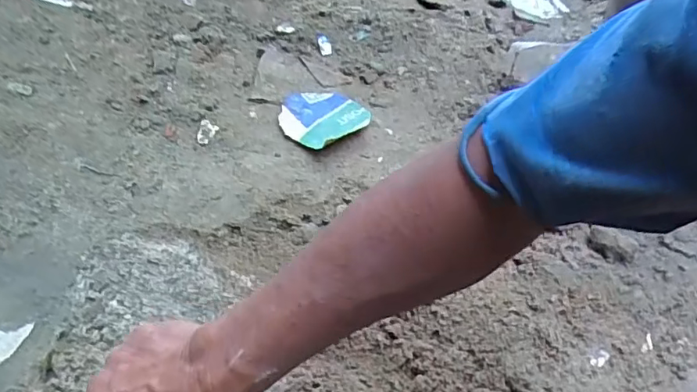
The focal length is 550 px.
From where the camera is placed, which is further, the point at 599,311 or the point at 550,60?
the point at 550,60

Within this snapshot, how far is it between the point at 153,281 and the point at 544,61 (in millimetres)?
681

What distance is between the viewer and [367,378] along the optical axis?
56.3 cm

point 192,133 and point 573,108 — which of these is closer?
point 573,108

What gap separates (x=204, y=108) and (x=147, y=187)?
0.531 feet

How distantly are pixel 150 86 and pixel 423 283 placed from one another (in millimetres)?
601

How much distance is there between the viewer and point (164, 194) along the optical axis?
0.652 metres

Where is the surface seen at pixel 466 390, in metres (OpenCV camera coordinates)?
(0.115, 0.190, 0.535)

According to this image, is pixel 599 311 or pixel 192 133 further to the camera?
pixel 192 133

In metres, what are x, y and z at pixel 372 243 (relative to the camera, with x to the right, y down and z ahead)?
(0.013, 0.027, 0.310)

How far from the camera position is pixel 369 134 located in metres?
0.750

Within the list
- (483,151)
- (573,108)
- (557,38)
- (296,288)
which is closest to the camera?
(573,108)

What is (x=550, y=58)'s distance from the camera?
0.896 m

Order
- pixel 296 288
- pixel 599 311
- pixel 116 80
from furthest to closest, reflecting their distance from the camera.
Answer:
1. pixel 116 80
2. pixel 599 311
3. pixel 296 288

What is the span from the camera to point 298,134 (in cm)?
74.5

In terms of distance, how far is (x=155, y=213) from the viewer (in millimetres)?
635

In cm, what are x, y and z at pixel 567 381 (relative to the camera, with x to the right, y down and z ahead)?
(21.3, 18.0, 53.3)

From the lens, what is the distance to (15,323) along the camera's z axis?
1.762ft

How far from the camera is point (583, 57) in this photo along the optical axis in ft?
0.827

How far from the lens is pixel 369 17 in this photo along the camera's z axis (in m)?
0.979

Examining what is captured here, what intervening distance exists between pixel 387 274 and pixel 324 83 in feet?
1.894

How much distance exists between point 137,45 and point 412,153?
45.0cm

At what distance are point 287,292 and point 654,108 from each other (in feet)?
0.696
